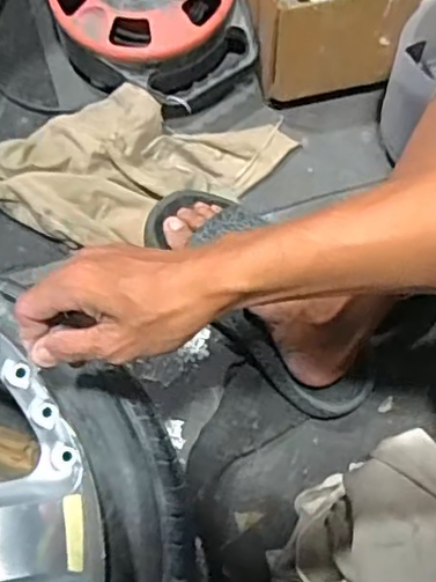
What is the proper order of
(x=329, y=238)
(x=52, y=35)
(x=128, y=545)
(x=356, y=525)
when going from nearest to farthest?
1. (x=329, y=238)
2. (x=128, y=545)
3. (x=356, y=525)
4. (x=52, y=35)

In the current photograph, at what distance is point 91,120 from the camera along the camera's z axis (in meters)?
0.772

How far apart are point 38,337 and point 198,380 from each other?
277 mm

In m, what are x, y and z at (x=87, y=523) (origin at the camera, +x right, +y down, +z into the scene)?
(-0.085, 0.152, 0.436)

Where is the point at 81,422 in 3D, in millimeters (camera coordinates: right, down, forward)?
(-106, 102, 526)

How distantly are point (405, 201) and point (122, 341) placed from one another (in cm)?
18.1

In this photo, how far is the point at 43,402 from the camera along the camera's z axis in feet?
1.528

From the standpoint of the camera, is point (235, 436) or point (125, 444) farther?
point (235, 436)

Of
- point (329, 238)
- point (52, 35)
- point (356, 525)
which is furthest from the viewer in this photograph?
point (52, 35)

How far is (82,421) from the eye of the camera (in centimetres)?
52.7

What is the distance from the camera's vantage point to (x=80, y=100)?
0.850m

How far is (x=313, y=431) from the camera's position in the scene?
69.3 centimetres

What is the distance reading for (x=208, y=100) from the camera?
837mm

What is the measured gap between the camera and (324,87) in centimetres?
79.7

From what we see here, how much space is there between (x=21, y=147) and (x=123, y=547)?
46.1 centimetres

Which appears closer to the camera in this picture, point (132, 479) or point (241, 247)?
point (241, 247)

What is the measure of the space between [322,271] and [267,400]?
33.0 cm

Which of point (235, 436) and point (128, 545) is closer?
point (128, 545)

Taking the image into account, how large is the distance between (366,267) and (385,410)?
1.163ft

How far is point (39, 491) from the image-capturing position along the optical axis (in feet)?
1.394

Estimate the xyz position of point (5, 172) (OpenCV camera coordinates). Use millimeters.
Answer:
(-227, -123, 759)

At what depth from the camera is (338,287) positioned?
0.402 meters

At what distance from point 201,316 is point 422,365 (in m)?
0.380
